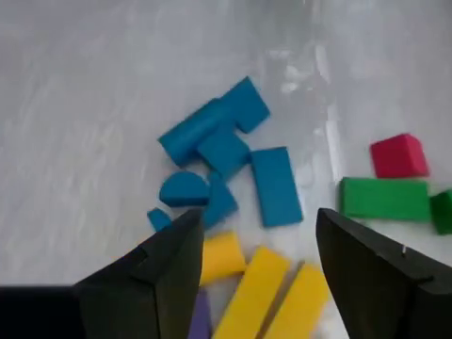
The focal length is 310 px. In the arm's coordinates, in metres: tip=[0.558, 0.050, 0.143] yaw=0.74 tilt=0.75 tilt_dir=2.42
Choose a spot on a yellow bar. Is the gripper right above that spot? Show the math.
Yellow bar: at (257, 282)
Where the gripper would land: (261, 256)
Gap right in the image: about -0.003 m
Gap up in the image: about -0.017 m
Image right, in the arm's axes = (cos(yaw), sin(yaw)) = (cos(0.74), sin(0.74)) = (0.738, 0.674)
Image up, in the arm's axes = (-sin(yaw), cos(yaw)) = (-0.674, 0.738)
Move = gap right * image right + gap up * image up = -0.003 * (0.738, 0.674) + (-0.017) * (-0.674, 0.738) = (0.009, -0.015) m
Target = tip + move = (0.558, 0.050) + (0.009, -0.015) = (0.567, 0.035) m
Length of the move = sqrt(0.009^2 + (-0.015)^2) = 0.017 m
Lined up (within 0.02 m)? 0.017 < 0.02, so yes
